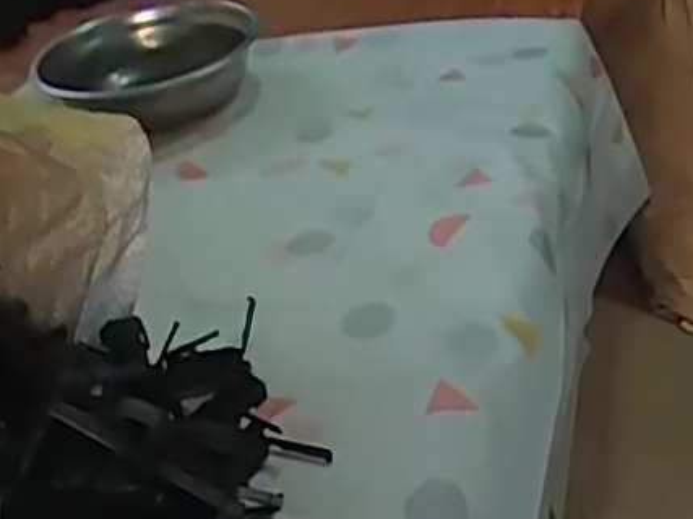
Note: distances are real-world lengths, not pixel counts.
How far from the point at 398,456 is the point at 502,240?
187 mm

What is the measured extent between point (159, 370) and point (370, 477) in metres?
0.144

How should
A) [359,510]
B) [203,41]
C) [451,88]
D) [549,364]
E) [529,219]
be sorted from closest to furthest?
[359,510] → [549,364] → [529,219] → [451,88] → [203,41]

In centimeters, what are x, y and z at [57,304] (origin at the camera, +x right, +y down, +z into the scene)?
(-17.0, 2.6, 57.2)

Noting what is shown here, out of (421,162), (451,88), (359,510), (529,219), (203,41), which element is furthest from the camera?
(203,41)

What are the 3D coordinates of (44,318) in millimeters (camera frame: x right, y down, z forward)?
(-180, 35, 579)

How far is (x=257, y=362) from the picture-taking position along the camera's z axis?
55.8 cm

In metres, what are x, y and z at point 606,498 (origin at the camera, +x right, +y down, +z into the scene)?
(0.302, 0.278, 1.099)

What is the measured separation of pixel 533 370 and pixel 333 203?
22.5cm

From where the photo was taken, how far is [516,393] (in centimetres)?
50.7

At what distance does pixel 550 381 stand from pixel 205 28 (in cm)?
53.7

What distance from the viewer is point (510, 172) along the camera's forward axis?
26.59 inches

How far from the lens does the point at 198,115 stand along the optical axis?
0.838 meters

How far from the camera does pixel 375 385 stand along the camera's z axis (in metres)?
0.516

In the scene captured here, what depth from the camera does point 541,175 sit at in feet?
2.242

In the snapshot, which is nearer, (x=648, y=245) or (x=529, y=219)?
(x=529, y=219)

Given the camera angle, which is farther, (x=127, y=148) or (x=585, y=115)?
(x=585, y=115)

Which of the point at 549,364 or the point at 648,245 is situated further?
the point at 648,245

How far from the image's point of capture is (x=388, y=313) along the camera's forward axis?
0.558 meters

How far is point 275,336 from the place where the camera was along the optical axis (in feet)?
1.866

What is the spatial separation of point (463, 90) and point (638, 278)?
25.99 inches

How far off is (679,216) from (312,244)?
2.670ft

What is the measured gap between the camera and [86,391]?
469 mm
